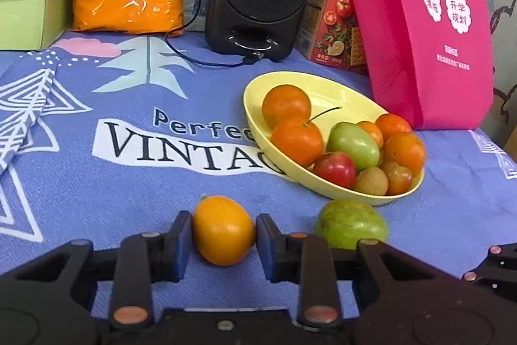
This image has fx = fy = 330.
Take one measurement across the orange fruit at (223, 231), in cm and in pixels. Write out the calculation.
Actual span ≈ 3.2 cm
Endpoints: (223, 196), (223, 265)
Apparent span = 265 - 196 = 69 px
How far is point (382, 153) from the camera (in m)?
0.27
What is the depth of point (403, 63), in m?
0.33
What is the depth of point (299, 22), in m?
0.40
